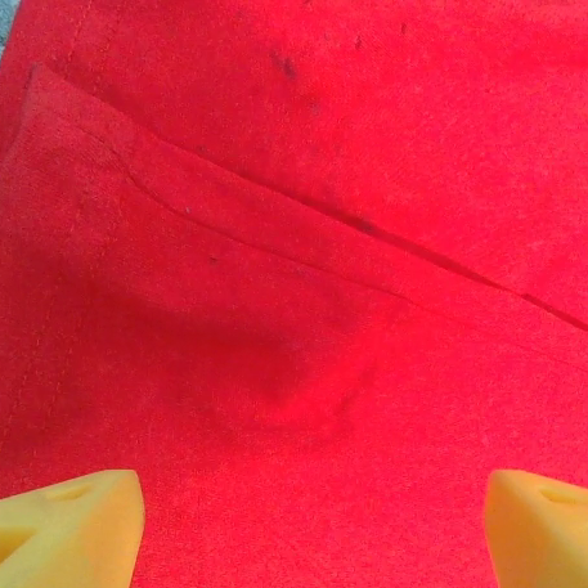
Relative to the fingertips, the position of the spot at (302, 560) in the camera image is lower.
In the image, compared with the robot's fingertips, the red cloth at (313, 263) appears higher.
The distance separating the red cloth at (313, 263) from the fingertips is 6.2cm.
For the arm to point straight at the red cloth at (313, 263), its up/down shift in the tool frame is 2.5cm up.
